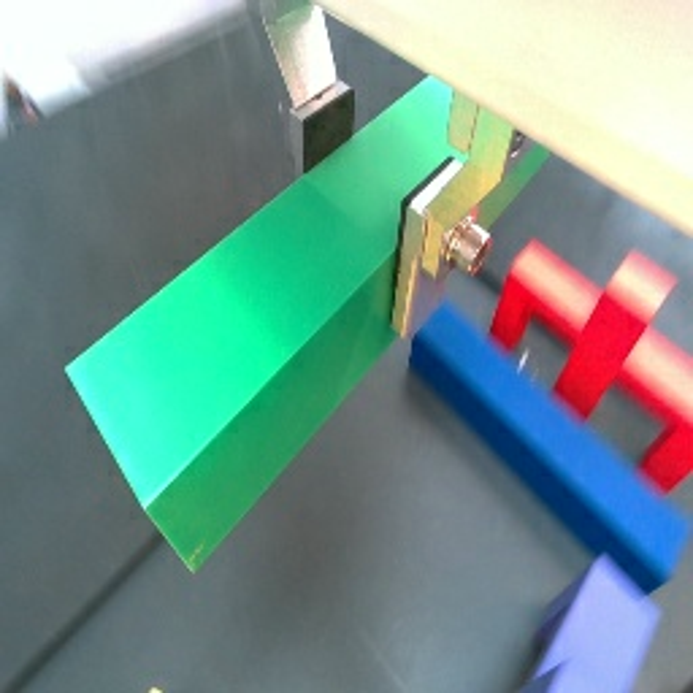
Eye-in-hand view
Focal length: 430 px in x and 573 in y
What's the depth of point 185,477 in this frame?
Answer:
105 millimetres
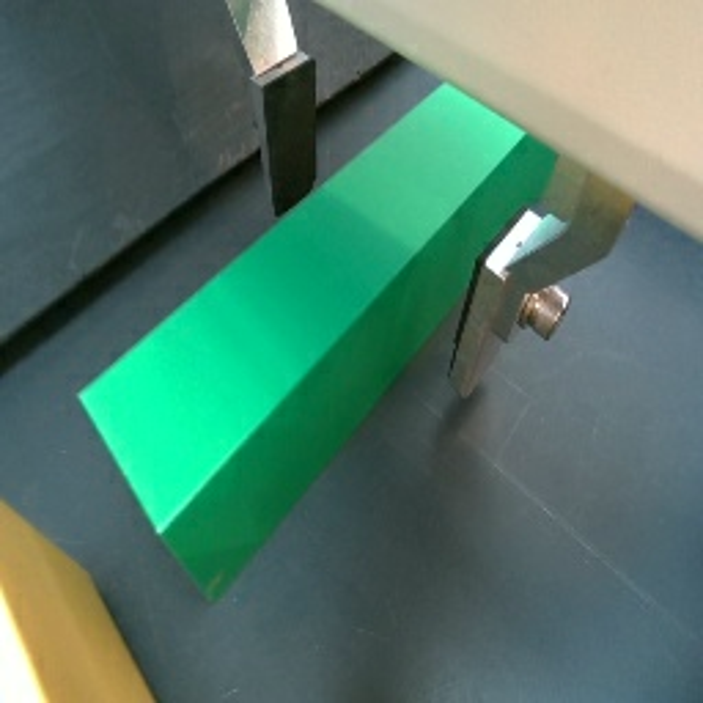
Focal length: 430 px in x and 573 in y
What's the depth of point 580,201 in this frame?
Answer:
89 millimetres
